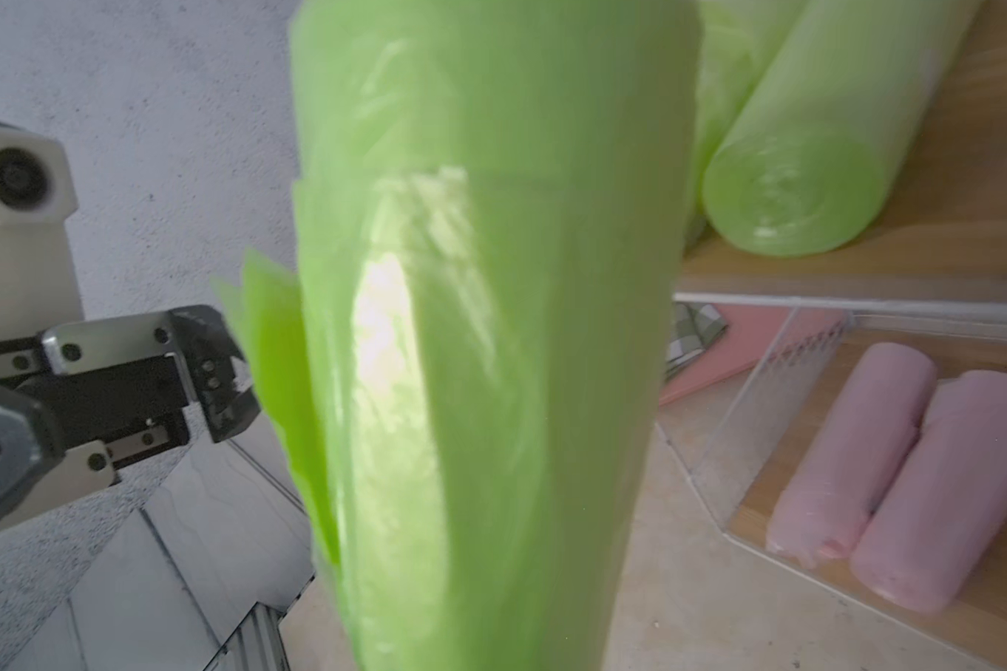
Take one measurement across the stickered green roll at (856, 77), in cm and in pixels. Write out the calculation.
Physical span ≈ 4.2 cm
Edges: (789, 36), (921, 117)
Span in the image = √((921 − 789)² + (117 − 36)²) = 155 px
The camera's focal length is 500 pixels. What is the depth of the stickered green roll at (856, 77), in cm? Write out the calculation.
Depth = focal length × physical span / span in the image = 500 × 4.2 / 155 = 13.5 cm
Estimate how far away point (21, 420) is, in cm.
14.7
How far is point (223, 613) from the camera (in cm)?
69.0
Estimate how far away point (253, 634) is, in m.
0.660
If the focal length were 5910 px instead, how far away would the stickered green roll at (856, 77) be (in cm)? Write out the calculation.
Depth = focal length × physical span / span in the image = 5910 × 4.2 / 155 = 160.1 cm
